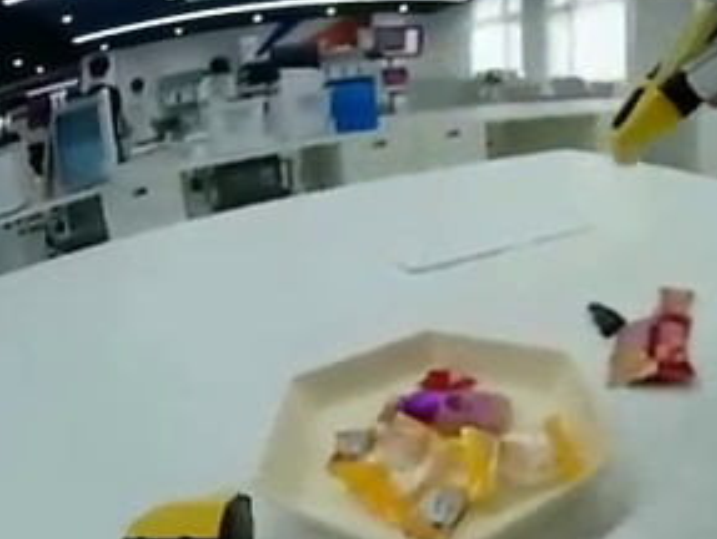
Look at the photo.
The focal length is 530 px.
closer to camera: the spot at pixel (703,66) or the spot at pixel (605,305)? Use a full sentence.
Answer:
The spot at pixel (703,66) and the spot at pixel (605,305) differ in depth, and the closer of them is the spot at pixel (703,66).
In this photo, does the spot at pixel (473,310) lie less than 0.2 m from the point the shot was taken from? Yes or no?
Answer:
No
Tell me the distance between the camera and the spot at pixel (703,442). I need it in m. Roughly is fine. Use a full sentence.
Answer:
From where the picture was taken, the spot at pixel (703,442) is about 0.26 m away.
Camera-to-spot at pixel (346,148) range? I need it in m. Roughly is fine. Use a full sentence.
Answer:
The distance between the camera and the spot at pixel (346,148) comes out to 2.57 m.
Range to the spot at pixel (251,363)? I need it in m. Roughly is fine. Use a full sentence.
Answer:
The distance between the camera and the spot at pixel (251,363) comes out to 0.48 m.
